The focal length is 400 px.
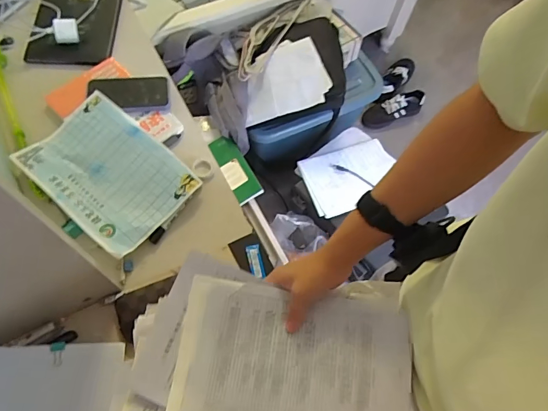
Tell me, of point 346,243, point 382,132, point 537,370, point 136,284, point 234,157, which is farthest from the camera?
point 382,132

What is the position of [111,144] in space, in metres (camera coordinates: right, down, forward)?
(-0.301, -0.113, 0.737)

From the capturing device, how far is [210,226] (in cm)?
73.6

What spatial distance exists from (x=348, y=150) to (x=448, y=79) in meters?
0.722

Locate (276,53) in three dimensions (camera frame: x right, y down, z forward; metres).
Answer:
(0.004, -0.473, 1.285)

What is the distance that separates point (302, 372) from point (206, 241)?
30.6 centimetres

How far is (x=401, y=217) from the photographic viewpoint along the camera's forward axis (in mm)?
486

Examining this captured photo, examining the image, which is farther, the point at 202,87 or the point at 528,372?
the point at 202,87

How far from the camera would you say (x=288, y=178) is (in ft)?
5.232

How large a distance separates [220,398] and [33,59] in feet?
2.558

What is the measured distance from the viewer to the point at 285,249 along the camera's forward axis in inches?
53.95

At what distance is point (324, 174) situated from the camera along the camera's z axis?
134.3 centimetres

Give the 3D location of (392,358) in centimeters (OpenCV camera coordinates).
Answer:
(15.0, 19.6, 50.8)

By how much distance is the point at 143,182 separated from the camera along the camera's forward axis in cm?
72.0

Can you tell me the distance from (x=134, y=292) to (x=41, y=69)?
536 millimetres

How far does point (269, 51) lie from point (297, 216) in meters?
0.536

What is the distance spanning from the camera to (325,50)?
1318 millimetres

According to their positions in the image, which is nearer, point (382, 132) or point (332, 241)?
point (332, 241)

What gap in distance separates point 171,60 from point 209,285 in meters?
0.901

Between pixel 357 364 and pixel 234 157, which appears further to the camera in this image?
pixel 234 157

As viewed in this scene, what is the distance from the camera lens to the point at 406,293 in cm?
56.2

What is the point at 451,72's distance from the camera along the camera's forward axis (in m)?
1.801

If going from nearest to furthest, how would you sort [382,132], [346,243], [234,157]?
[346,243], [234,157], [382,132]
